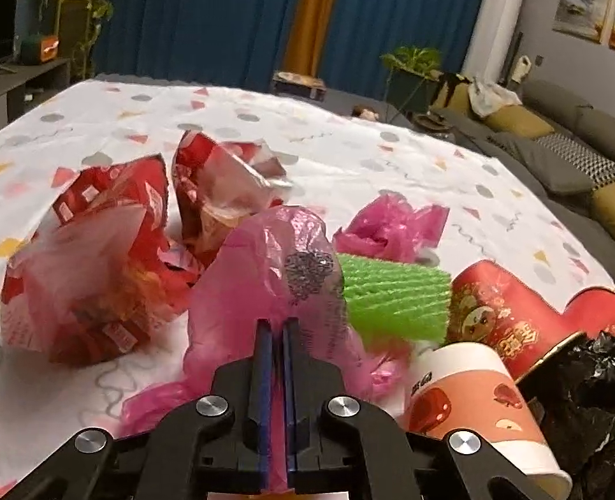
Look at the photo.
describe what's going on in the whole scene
a two-fingered black gripper is pointed at a pile of trash-like items on a white cloth with colorful shapes, including crumpled pink plastic, red wrappers, a green foam piece and an orange paper cup. behind it there's a room with blue curtains, a plant and a grey sofa with cushions.
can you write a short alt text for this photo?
a black gripper reaches toward crumpled bags, wrappers and a paper cup on a patterned white cloth in a living room.
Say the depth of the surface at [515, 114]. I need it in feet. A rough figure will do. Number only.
7
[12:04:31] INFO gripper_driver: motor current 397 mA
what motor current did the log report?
397 mA
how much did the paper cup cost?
i can't tell what the cup cost from a photo.
